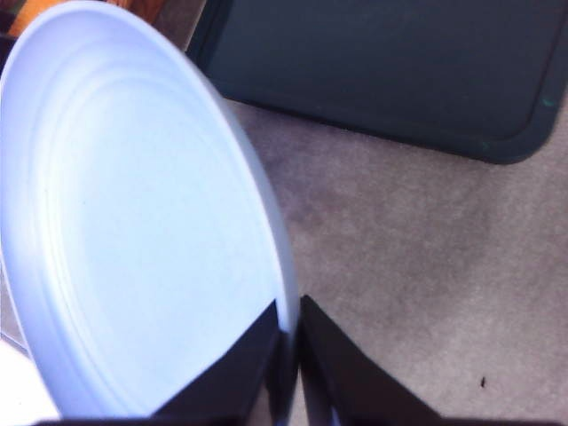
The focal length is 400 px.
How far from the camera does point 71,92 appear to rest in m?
0.163

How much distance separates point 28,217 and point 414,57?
9.68 inches

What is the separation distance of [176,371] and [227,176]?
0.090m

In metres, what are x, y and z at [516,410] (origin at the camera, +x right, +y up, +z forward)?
(0.119, -0.105, 0.211)

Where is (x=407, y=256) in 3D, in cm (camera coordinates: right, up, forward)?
(7.1, -2.8, 24.5)

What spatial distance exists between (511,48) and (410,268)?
146mm

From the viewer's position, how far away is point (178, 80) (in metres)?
0.125

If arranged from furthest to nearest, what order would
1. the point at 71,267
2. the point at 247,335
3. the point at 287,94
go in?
the point at 287,94 → the point at 71,267 → the point at 247,335

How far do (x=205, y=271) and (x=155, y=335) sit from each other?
51 millimetres

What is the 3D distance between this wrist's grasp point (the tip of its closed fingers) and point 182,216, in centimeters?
5.5

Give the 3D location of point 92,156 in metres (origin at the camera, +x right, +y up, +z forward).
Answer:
(-0.087, 0.024, 0.176)

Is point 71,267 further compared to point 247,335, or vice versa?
point 71,267

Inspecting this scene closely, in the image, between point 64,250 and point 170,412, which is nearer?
point 170,412

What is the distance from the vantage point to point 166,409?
0.223 feet

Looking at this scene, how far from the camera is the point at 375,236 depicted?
10.03 inches

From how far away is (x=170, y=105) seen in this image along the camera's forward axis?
0.439 feet

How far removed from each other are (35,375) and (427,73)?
381mm

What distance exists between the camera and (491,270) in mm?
228

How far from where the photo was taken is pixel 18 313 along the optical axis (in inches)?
8.36

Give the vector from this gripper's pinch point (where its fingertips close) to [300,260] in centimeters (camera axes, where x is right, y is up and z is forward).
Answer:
(0.5, -0.3, 14.6)

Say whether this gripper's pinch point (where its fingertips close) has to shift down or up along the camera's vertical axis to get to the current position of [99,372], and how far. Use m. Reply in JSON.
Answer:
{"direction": "down", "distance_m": 0.050}

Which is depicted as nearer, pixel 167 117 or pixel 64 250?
pixel 167 117

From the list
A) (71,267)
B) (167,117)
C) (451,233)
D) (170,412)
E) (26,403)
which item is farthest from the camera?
(26,403)

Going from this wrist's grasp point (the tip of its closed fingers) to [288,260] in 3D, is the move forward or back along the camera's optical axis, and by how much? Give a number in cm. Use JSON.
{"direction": "back", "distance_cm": 2.7}

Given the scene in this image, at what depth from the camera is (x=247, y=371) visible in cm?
7.9

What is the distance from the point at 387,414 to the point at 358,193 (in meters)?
0.206

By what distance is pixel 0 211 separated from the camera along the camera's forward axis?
0.668 feet
